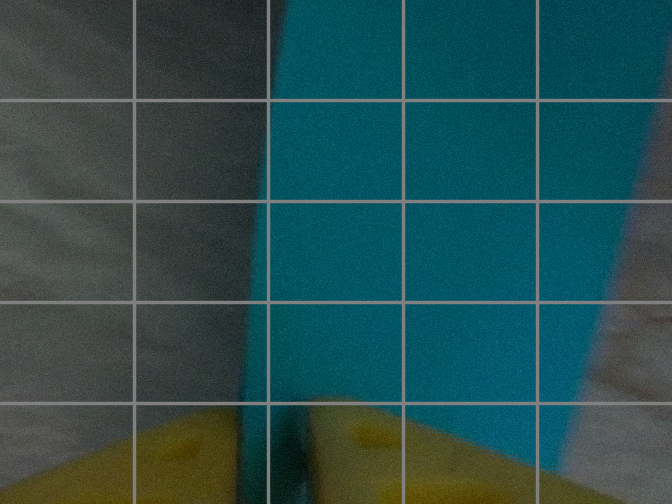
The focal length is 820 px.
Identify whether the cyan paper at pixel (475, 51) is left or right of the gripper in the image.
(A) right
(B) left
A
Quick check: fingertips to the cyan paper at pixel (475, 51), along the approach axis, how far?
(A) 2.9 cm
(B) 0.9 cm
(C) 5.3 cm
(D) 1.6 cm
C
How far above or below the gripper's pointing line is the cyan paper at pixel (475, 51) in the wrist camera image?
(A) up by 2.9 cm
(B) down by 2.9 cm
A
